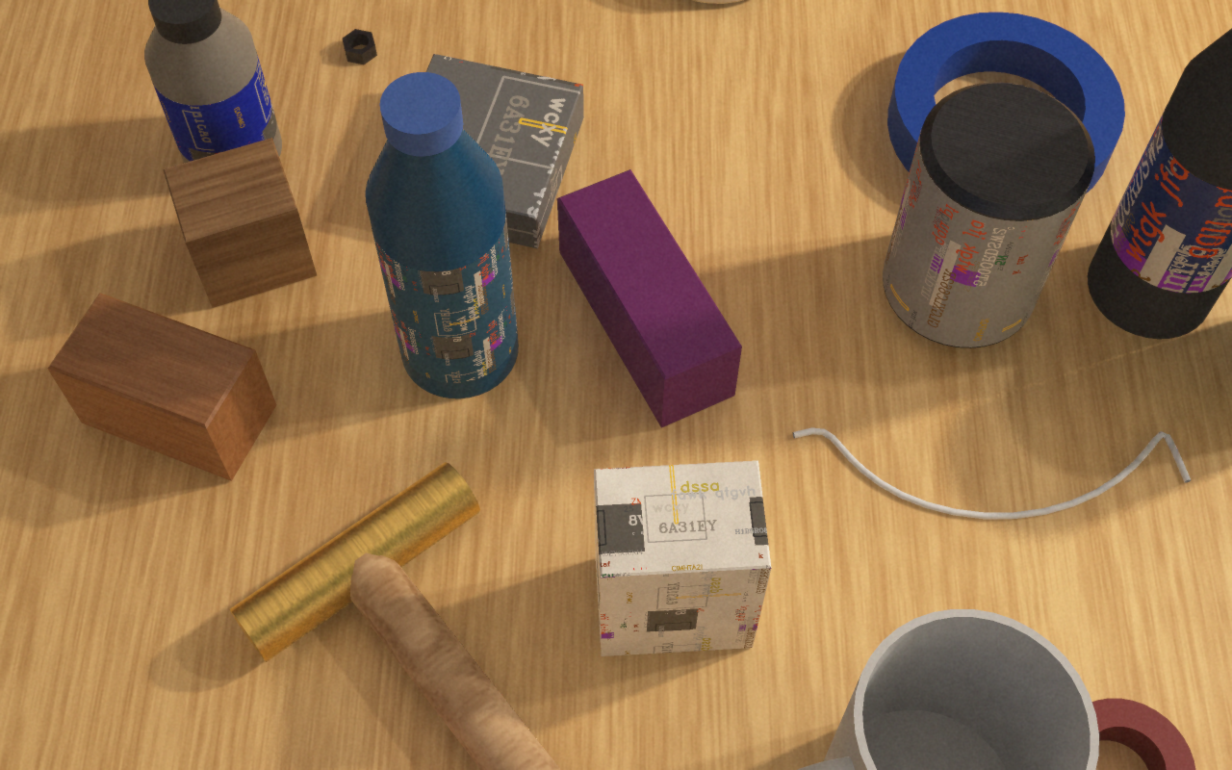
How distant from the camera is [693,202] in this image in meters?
0.763

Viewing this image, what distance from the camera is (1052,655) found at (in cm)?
53.1

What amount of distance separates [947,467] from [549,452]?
0.593 feet

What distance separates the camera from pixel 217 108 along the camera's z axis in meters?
0.715

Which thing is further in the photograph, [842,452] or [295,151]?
[295,151]

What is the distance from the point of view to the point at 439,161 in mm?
578

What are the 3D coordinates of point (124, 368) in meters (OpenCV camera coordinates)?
(-0.211, -0.007, 0.653)

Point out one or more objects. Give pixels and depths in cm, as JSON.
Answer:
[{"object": "box", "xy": [680, 556], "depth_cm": 57.2}]

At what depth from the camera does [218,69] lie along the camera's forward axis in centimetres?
70.1

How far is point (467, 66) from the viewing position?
2.529 ft

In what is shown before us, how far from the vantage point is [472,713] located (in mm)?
605

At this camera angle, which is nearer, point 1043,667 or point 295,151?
point 1043,667

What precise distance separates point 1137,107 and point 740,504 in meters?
0.363

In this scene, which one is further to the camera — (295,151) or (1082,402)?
(295,151)

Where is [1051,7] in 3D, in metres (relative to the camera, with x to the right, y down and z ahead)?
(0.237, -0.206, 0.830)

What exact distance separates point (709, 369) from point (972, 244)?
0.409ft

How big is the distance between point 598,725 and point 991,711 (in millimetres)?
159

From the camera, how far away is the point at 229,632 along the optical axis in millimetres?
648
